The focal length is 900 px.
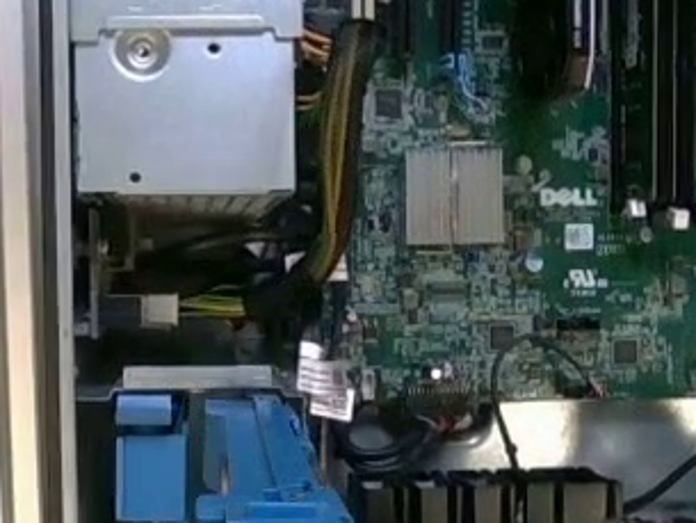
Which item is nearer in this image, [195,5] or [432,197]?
[195,5]

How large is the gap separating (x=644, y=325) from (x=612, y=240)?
0.042 m

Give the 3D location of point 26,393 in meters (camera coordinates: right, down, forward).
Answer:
(-0.153, 0.063, 0.409)

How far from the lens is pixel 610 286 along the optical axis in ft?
1.428

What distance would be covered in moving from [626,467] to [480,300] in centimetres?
11.3

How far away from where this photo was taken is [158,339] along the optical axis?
0.327 metres

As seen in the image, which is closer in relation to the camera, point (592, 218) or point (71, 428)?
point (71, 428)

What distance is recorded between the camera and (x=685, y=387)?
0.442 meters

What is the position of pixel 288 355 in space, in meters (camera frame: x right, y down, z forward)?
(-0.025, 0.038, 0.368)

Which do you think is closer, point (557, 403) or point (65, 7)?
point (65, 7)

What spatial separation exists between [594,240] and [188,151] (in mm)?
239

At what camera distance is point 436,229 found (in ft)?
1.355

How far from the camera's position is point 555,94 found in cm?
37.5

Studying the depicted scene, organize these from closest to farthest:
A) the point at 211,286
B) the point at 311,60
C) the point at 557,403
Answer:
the point at 211,286
the point at 311,60
the point at 557,403

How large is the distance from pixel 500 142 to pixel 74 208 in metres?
0.230

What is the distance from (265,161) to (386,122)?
0.166 meters

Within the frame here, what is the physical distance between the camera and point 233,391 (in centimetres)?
26.7

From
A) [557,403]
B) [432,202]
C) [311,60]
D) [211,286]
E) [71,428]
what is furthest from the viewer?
[557,403]

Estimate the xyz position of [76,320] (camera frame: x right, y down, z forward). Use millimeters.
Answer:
(-84, 18, 268)

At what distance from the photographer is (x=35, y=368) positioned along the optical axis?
41.0 cm

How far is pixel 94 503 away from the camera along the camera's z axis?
286 mm

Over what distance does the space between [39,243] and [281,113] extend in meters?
0.200

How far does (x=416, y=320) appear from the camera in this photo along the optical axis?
0.419 m
